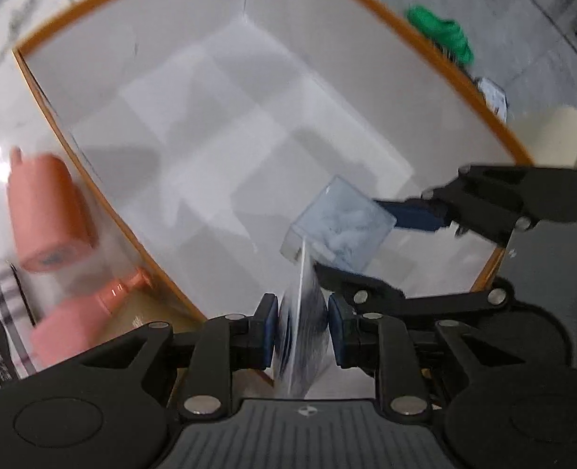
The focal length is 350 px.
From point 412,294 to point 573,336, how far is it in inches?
7.41

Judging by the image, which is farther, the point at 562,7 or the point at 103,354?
the point at 562,7

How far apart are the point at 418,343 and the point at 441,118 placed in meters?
0.20

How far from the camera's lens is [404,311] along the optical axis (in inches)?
5.32

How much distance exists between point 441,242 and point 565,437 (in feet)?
0.88

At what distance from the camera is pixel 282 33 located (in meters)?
0.29

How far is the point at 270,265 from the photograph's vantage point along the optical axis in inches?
10.31

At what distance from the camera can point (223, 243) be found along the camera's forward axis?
0.26 m

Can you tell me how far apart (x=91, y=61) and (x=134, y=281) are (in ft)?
0.54

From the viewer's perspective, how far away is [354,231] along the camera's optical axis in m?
0.19

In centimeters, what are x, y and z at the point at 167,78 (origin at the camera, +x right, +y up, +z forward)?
(-10.8, 13.5, 27.6)

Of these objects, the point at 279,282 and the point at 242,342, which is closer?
the point at 242,342

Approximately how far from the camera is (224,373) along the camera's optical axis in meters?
0.07

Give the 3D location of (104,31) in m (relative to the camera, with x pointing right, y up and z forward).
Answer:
(-0.132, 0.140, 0.193)

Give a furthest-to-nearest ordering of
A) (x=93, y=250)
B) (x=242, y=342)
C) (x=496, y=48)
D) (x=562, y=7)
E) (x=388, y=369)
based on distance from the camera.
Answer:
(x=562, y=7)
(x=496, y=48)
(x=93, y=250)
(x=242, y=342)
(x=388, y=369)

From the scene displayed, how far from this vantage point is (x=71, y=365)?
67mm

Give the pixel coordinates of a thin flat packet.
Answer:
[300,356]

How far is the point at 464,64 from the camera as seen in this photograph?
0.88 metres
